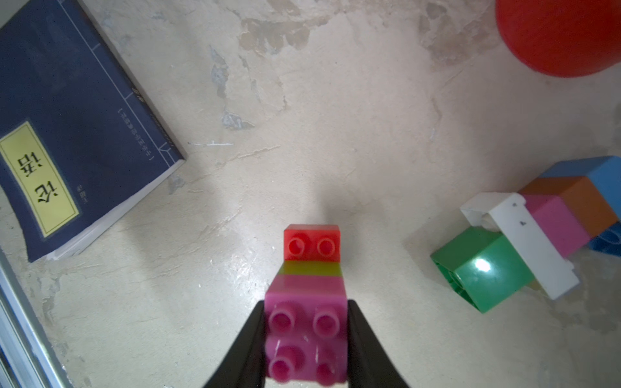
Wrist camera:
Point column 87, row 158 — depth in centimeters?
18.1 centimeters.
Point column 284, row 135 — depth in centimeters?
18.1 centimeters.
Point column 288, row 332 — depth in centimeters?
7.3 centimeters.
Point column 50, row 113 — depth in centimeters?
18.4 centimeters.
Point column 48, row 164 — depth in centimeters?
18.1 centimeters.
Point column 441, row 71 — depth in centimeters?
17.1 centimeters.
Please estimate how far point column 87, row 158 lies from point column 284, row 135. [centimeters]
16.4 centimeters.
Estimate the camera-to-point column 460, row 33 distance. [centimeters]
16.9 centimeters.
